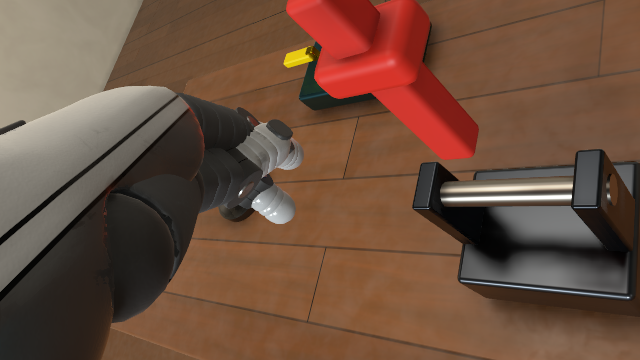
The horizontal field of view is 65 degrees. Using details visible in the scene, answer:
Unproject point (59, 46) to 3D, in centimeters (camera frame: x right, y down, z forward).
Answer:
(-232.3, -119.0, 446.1)

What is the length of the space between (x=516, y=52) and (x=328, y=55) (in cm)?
58.1

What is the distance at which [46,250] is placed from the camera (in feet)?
0.211

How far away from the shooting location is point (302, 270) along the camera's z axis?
95.5 centimetres

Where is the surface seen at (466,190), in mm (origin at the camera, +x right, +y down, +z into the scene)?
(161, 12, 551)

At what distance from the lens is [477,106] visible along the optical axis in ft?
2.768

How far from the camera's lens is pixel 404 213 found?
2.796 ft

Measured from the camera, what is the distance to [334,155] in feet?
3.376

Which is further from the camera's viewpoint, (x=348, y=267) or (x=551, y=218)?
(x=348, y=267)

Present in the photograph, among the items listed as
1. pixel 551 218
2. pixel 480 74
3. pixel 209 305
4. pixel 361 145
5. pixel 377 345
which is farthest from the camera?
pixel 209 305

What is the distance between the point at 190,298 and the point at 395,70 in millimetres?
957

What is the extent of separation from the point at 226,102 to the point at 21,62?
369.0 centimetres

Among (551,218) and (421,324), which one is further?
(421,324)

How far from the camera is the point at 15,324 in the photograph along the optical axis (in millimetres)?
57

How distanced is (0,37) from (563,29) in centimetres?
459.5

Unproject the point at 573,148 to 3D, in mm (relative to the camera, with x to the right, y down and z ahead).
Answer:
(357, -44, 706)

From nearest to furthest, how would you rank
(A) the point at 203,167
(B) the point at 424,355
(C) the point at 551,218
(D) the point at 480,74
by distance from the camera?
(A) the point at 203,167 < (C) the point at 551,218 < (B) the point at 424,355 < (D) the point at 480,74

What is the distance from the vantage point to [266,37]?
306.7cm

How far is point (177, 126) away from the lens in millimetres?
116

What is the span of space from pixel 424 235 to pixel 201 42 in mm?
3250

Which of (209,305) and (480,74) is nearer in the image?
(480,74)

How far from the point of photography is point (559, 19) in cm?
80.8

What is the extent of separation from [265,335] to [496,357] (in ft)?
1.470
